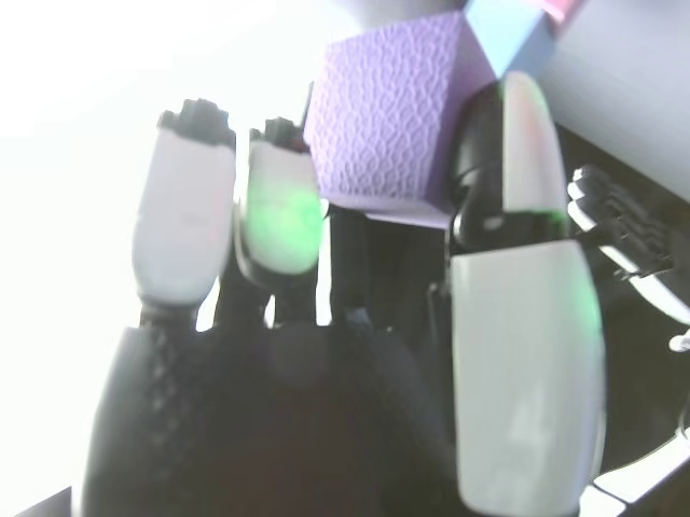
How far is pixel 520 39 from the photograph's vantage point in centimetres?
20.7
